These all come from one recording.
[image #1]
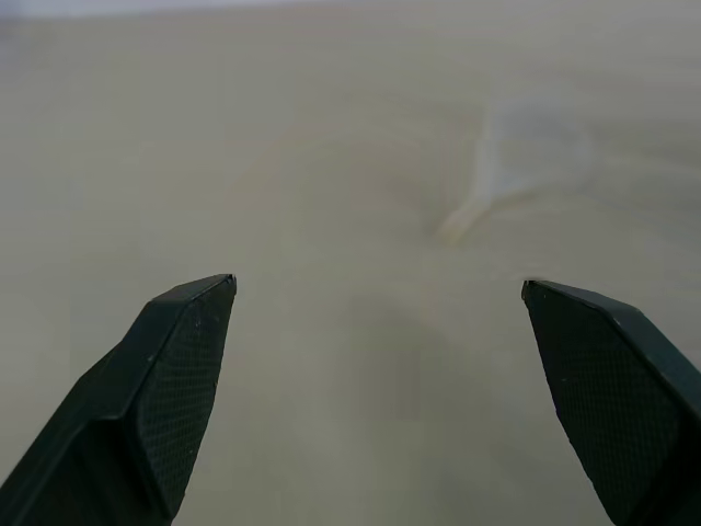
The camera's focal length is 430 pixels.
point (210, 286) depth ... 0.09 m
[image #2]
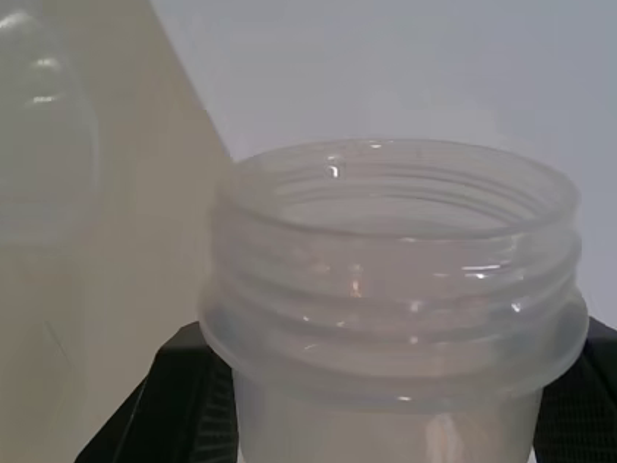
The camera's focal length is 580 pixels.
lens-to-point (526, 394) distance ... 0.07 m
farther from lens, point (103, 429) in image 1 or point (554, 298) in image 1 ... point (554, 298) in image 1
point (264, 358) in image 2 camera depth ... 0.07 m
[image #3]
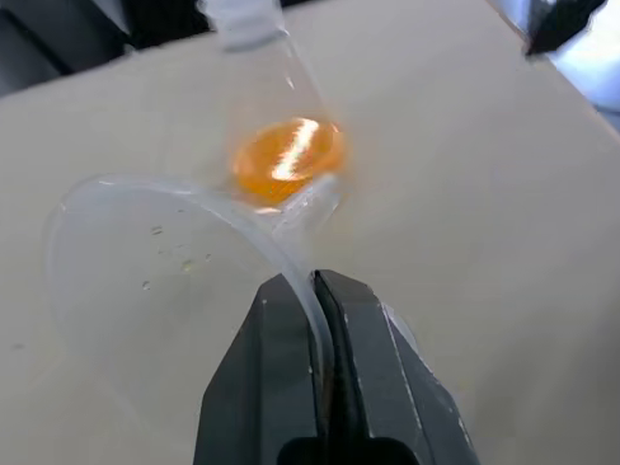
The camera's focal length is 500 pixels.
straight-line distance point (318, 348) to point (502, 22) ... 0.57 m
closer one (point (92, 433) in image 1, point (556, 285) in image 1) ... point (92, 433) in image 1
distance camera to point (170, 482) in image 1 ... 0.07 m
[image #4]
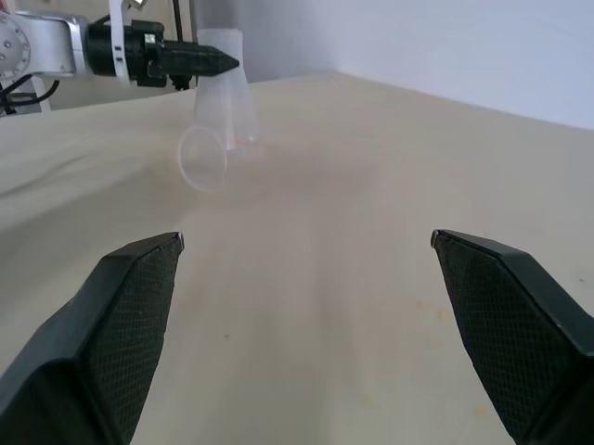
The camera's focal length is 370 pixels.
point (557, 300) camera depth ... 0.06 m
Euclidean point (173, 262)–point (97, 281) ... 0.03 m
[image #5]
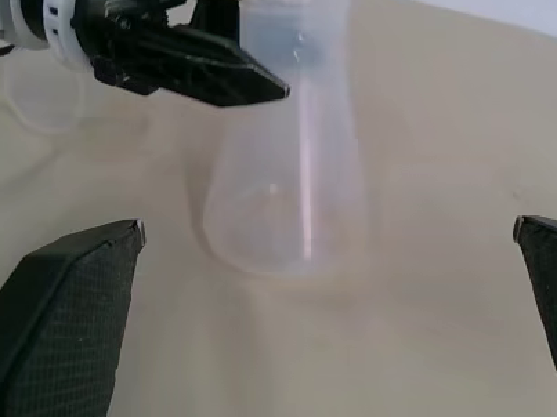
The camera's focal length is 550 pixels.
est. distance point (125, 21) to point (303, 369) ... 0.17 m
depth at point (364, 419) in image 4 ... 0.17 m
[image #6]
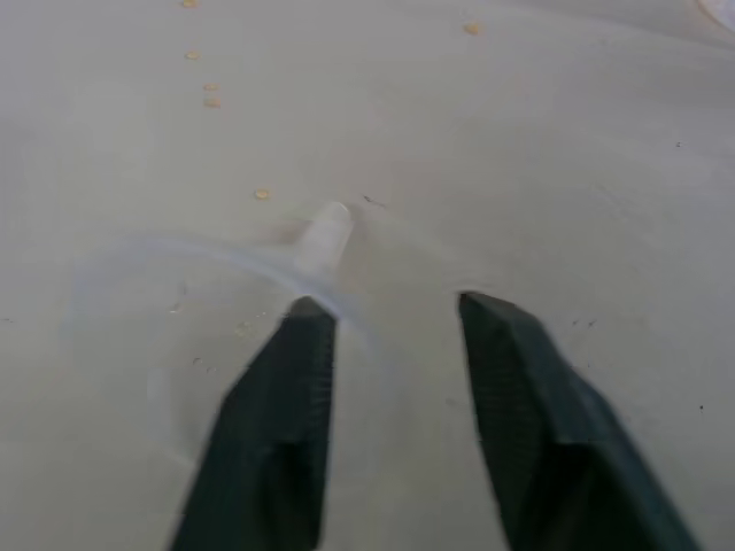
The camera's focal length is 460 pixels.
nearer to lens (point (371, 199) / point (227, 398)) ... point (227, 398)
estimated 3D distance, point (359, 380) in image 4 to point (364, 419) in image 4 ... 0.02 m
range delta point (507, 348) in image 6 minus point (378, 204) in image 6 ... -0.08 m
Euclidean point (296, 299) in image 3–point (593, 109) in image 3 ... 0.42 m
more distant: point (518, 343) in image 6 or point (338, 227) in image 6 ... point (338, 227) in image 6
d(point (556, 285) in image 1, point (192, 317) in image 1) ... 0.07 m
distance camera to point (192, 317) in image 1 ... 0.07 m
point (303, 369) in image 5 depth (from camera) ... 0.23 m
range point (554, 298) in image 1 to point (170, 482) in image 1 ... 0.08 m
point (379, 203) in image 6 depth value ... 0.15 m
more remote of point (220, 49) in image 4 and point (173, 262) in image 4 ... point (220, 49) in image 4
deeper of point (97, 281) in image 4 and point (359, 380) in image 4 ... point (359, 380) in image 4
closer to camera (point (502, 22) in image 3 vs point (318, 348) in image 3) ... point (318, 348) in image 3
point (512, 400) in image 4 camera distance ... 0.07 m
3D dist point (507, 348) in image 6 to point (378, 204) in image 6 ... 0.09 m
